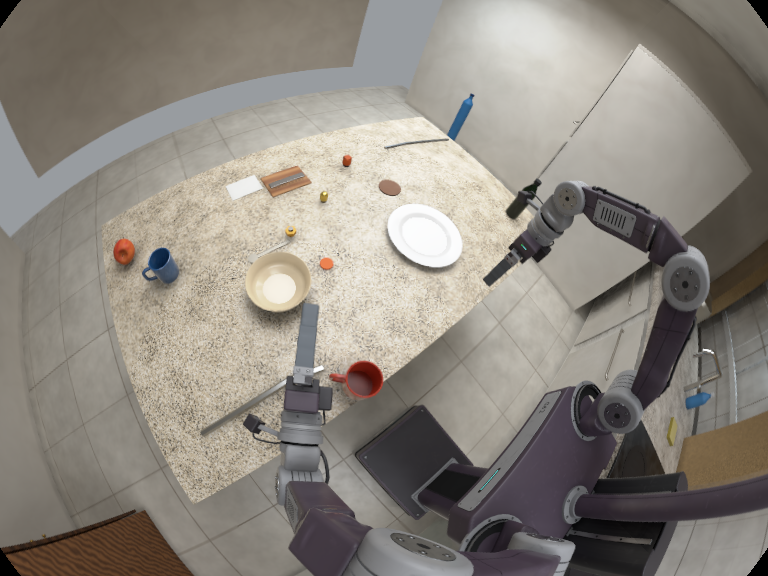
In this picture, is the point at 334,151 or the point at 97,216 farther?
the point at 97,216

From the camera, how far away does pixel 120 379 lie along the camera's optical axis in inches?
40.44

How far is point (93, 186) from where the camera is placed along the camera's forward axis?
57.70 inches

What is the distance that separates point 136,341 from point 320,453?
0.63m

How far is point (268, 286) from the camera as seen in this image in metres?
0.73

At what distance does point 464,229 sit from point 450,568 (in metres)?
1.05

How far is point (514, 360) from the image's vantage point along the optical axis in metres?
1.74

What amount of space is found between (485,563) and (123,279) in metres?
1.06

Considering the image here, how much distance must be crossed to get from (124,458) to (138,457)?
4.36 inches

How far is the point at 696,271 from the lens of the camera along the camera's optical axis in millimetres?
217

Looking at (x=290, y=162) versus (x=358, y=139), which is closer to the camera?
(x=290, y=162)

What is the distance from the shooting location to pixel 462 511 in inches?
14.48

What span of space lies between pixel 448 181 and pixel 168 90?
140.24 inches

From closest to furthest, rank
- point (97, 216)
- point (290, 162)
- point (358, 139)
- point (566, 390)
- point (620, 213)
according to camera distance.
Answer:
point (620, 213), point (566, 390), point (290, 162), point (358, 139), point (97, 216)

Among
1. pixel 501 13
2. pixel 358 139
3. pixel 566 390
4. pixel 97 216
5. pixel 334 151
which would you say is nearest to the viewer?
pixel 566 390

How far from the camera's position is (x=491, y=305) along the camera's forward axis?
6.238ft

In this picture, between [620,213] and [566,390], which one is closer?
[620,213]

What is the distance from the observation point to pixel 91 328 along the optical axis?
3.492 ft

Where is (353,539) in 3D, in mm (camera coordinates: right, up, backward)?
(-23, -191, -151)

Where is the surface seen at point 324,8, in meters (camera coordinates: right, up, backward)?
(-0.794, 3.729, -2.329)

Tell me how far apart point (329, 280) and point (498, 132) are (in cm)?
269.3

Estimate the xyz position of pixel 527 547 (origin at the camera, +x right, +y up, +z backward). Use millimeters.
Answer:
(193, -349, -223)

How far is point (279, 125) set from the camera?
2.31 m
